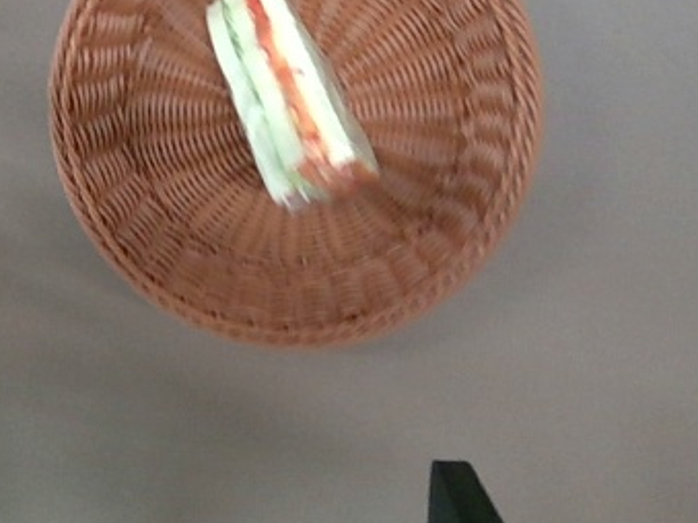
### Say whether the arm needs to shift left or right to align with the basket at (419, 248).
right

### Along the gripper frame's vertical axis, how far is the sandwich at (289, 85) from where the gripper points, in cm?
up 8

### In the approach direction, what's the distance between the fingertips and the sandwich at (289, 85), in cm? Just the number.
28

